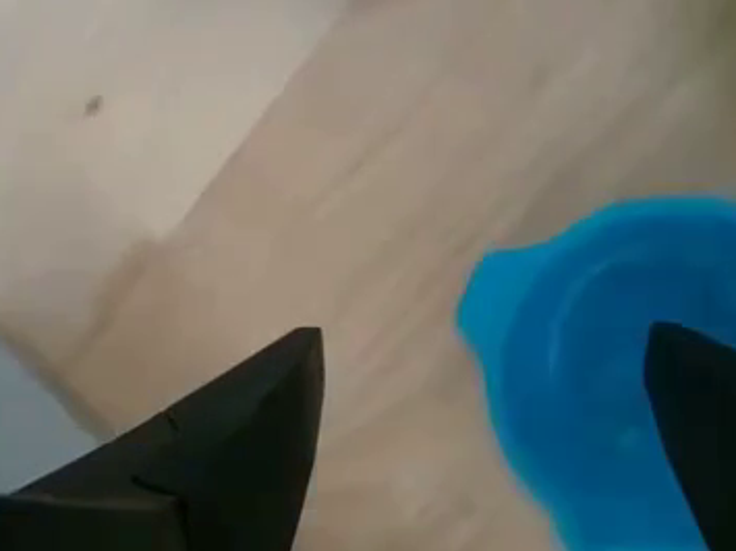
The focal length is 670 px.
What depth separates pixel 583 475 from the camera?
0.411 feet

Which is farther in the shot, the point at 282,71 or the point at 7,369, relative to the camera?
the point at 7,369

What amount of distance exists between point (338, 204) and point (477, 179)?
1.31 inches

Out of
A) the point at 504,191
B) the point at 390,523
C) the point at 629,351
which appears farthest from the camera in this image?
the point at 390,523

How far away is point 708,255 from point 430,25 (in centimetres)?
7.7

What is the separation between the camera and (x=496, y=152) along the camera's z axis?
0.482 feet

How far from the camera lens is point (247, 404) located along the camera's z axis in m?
0.08

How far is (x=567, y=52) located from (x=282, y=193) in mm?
73

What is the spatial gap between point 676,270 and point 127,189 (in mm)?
131

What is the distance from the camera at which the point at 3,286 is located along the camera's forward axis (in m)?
0.19

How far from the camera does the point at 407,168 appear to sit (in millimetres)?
153

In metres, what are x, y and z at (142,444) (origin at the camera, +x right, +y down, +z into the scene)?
(-0.022, 0.017, 0.069)

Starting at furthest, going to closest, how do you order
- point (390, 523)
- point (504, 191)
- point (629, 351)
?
point (390, 523) > point (504, 191) > point (629, 351)

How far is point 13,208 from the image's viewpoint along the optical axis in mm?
184

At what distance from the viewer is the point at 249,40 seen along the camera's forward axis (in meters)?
0.16

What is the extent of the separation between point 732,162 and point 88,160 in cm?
15.3

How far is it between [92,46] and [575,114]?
0.391ft

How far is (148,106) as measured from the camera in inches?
6.63

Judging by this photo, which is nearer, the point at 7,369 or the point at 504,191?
the point at 504,191

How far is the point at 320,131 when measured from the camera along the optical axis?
0.16 meters

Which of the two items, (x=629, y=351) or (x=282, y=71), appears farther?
(x=282, y=71)

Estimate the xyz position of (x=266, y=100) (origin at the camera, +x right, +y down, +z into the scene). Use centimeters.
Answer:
(-2.4, -4.2, 16.0)

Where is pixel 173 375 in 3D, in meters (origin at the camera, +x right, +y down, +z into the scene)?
(-0.050, 0.026, 0.179)
